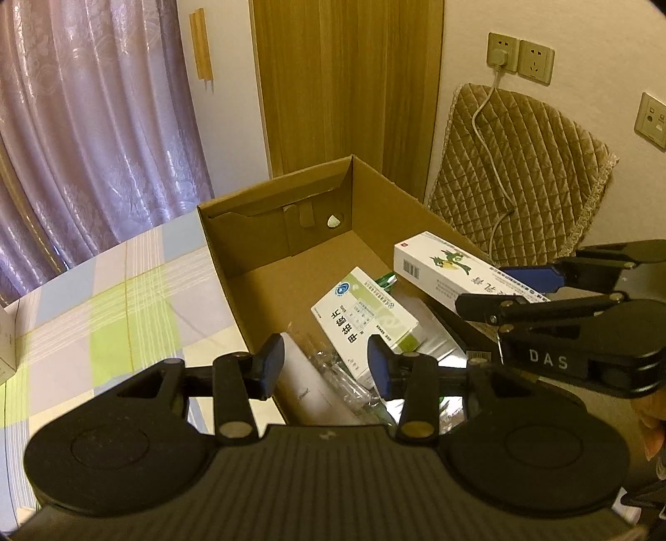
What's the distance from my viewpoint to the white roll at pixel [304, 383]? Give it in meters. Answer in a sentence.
The distance between the lens and the white roll at pixel [304, 383] is 0.25 meters.
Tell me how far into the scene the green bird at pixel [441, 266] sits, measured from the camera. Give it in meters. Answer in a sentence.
From the viewpoint of this photo, the green bird at pixel [441, 266] is 0.21 meters away.
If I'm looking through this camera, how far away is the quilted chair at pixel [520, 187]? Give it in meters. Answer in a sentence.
The camera sees the quilted chair at pixel [520, 187] at a depth of 0.58 meters.
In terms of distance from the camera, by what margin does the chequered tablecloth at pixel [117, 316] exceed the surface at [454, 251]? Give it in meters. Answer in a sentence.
Subtracting the depth of the surface at [454, 251] from that of the chequered tablecloth at pixel [117, 316] gives 0.15 meters.
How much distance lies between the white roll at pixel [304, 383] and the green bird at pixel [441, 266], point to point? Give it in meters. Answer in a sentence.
Going straight from the white roll at pixel [304, 383] to the green bird at pixel [441, 266] covers 0.15 meters.
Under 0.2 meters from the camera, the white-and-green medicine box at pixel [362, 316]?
No.
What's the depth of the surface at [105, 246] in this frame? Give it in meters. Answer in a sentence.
The distance from the camera to the surface at [105, 246] is 1.21 meters.
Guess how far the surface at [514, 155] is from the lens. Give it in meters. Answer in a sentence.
Seen from the camera, the surface at [514, 155] lies at a depth of 0.56 meters.
